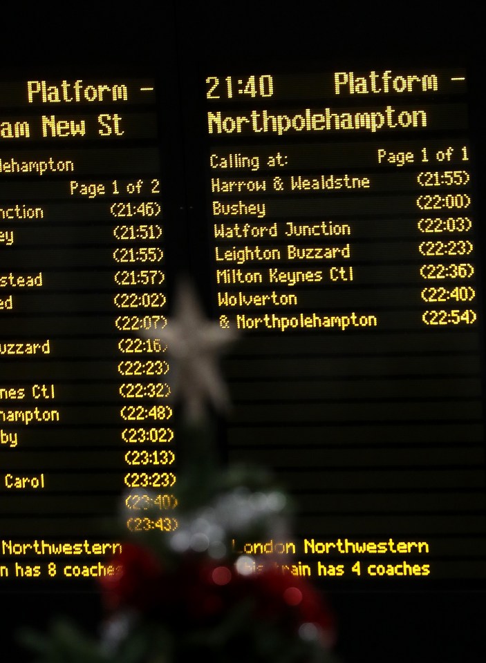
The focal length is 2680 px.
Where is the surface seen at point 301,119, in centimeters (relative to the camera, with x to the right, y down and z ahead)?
(21, -76, 962)

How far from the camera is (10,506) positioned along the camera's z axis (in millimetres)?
10109

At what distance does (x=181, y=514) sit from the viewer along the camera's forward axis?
207 inches

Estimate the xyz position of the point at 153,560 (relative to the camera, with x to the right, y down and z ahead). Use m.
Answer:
(-0.17, 0.44, 5.18)

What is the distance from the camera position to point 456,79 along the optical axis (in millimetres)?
9500

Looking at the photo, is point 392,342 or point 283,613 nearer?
point 283,613

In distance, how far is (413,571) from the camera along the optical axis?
32.3 ft

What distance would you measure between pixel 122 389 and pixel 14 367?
0.42 m

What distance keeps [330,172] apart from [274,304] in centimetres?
53

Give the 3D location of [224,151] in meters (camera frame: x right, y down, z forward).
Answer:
(-0.07, -0.66, 9.77)

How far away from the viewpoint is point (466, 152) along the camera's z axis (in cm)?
955

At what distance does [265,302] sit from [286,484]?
670 millimetres

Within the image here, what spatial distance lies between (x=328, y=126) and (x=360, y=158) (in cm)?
16

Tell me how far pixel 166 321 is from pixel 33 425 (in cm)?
64

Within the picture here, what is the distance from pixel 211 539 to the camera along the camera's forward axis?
5.11m

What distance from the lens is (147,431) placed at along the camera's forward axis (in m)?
10.00

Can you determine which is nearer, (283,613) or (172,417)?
(283,613)

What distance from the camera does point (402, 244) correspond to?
31.5 feet

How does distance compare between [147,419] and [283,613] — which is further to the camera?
[147,419]

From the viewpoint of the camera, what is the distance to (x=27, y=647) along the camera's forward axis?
10.3m

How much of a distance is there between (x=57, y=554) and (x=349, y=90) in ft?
6.84
